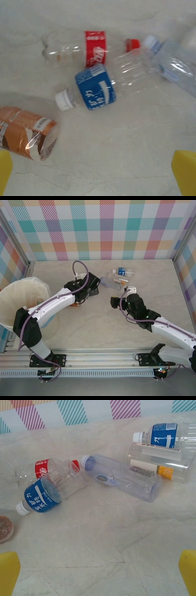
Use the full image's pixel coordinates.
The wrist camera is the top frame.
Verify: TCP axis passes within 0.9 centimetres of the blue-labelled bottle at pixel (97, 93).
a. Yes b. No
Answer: b
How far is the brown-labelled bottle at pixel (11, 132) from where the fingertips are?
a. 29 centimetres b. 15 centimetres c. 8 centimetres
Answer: b
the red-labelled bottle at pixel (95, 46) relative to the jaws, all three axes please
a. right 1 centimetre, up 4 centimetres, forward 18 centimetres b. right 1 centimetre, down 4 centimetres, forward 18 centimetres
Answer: a
